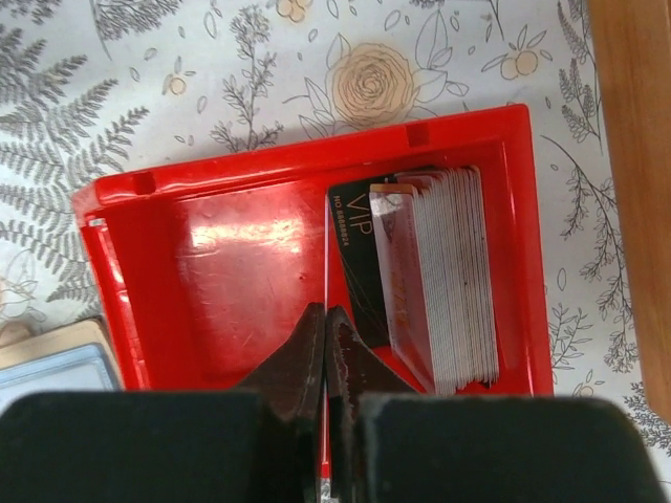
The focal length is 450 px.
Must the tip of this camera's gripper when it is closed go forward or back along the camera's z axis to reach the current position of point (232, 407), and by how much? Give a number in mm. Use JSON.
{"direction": "back", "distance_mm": 117}

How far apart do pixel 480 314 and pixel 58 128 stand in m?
0.216

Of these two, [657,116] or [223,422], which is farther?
[657,116]

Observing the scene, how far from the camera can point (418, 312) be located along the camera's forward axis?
18.3 centimetres

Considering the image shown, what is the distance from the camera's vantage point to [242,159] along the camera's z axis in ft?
0.474

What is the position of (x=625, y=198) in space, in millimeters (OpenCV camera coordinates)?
(136, -25, 214)

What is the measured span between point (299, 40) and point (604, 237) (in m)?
0.176

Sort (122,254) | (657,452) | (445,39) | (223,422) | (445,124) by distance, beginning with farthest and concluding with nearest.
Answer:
(657,452)
(445,39)
(122,254)
(445,124)
(223,422)

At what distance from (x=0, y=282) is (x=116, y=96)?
0.387 ft

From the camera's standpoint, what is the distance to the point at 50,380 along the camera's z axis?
237mm

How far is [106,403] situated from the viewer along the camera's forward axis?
0.033 meters

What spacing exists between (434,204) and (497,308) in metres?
0.047

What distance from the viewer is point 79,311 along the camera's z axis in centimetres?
23.9

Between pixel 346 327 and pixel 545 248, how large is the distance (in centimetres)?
15.2

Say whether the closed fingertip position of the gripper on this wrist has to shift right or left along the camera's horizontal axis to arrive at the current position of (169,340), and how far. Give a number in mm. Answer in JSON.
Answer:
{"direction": "left", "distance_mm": 77}

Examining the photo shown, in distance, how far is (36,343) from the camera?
0.237 metres

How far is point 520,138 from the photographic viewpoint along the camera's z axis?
14.1 cm

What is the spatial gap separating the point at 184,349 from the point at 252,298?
4.2 centimetres

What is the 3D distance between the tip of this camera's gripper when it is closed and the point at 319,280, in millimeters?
82

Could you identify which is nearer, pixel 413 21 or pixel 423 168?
pixel 423 168

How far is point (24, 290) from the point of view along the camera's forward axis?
237mm

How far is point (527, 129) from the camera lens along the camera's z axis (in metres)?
0.141

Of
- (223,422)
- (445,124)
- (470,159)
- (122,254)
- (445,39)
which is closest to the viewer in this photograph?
(223,422)

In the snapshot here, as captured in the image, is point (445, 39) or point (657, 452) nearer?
point (445, 39)

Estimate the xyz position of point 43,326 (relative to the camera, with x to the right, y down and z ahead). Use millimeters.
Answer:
(-158, 41, 240)

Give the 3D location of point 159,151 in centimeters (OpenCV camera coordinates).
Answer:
(-8.7, -4.9, 22.3)

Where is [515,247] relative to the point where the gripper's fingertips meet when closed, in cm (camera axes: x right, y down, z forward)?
(6.2, -2.1, 0.2)
